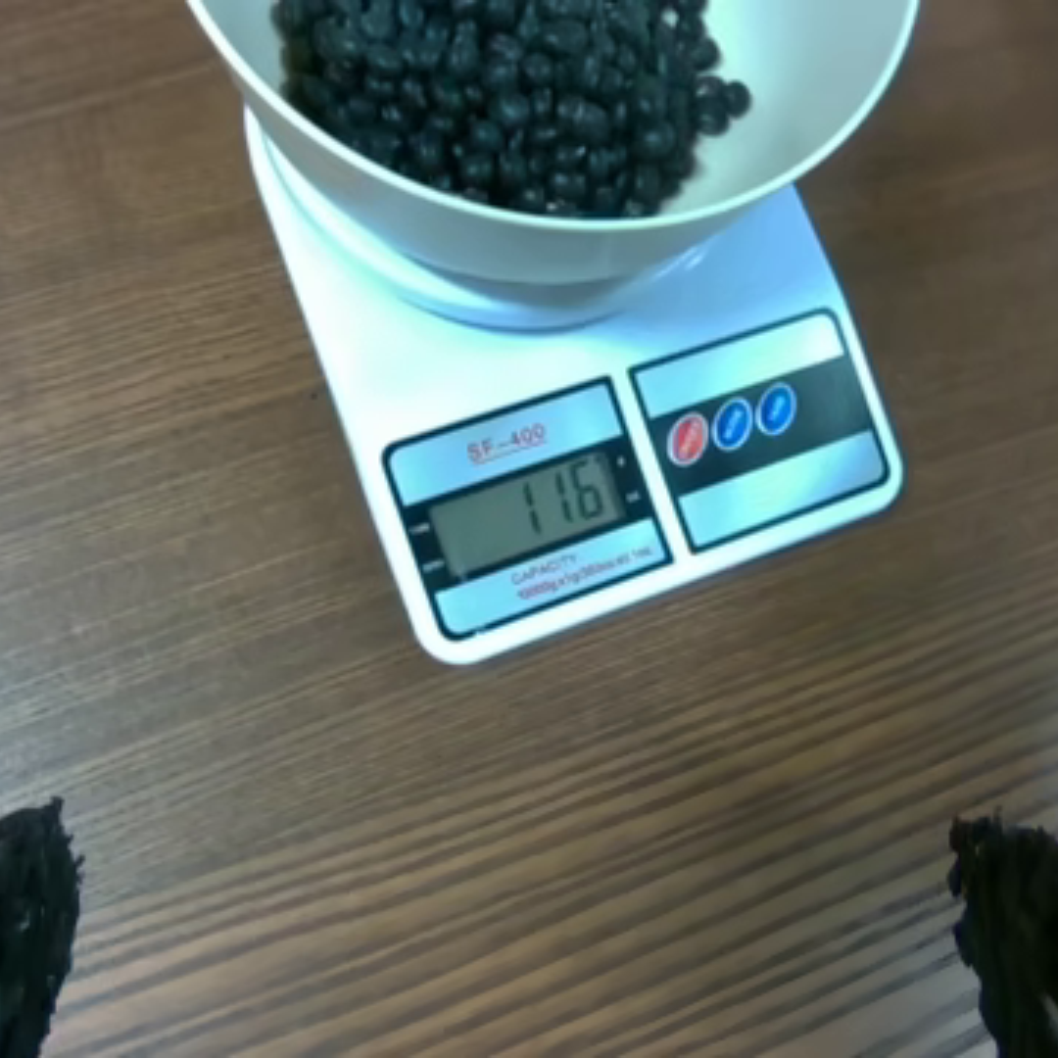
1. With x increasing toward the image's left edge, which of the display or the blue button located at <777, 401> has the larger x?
The display.
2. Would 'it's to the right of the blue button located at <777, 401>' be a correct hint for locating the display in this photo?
No.
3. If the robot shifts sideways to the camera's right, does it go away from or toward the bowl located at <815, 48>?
Toward.
